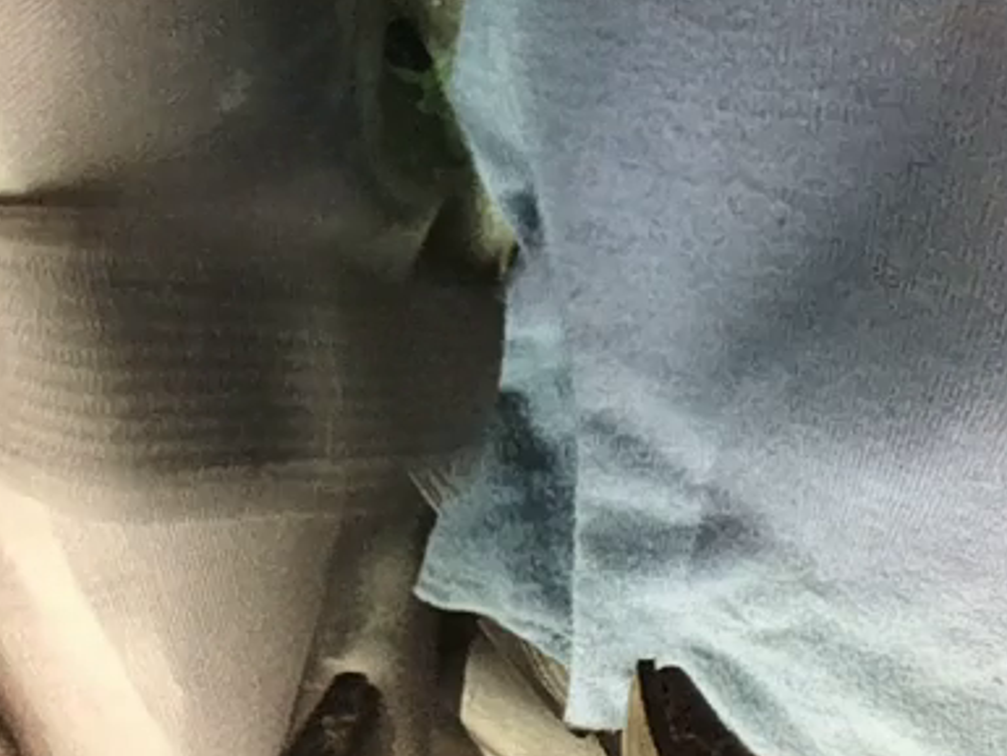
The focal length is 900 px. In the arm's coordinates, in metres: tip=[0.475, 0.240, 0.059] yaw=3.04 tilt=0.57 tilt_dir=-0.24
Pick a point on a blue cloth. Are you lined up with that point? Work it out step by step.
Blue cloth: at (908, 87)
Spot straight below the gripper: (616, 580)
Offset right in the image ~ 0.027 m
Offset up in the image ~ 0.070 m
Image right, in the arm's axes = (cos(yaw), sin(yaw)) = (cos(3.04), sin(3.04)) = (-0.995, 0.101)
Image up, in the arm's axes = (-sin(yaw), cos(yaw)) = (-0.101, -0.995)
Move = offset right * image right + offset up * image up = 0.027 * (-0.995, 0.101) + 0.070 * (-0.101, -0.995) = (-0.034, -0.067) m
Goal = tip + move = (0.475, 0.240) + (-0.034, -0.067) = (0.441, 0.173) m
Distance to move = sqrt((-0.034)**2 + (-0.067)**2) = 0.075 m
Lined up (within 0.02 m)? 0.075 >= 0.02, so no
